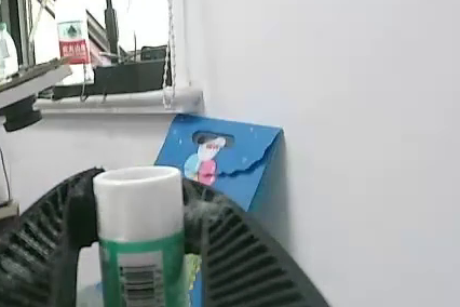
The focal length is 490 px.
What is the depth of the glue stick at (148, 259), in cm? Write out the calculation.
Actual size ≈ 1.8 cm
Edge pixels: (102, 262), (183, 257)
Size in the image = sqrt((183 - 102)^2 + (262 - 257)^2) = 81 px
Depth = focal length * actual size / size in the image = 490 * 1.8 / 81 = 10.9 cm
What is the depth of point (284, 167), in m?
0.583
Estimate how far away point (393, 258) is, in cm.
48.7
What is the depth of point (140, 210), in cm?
10.8
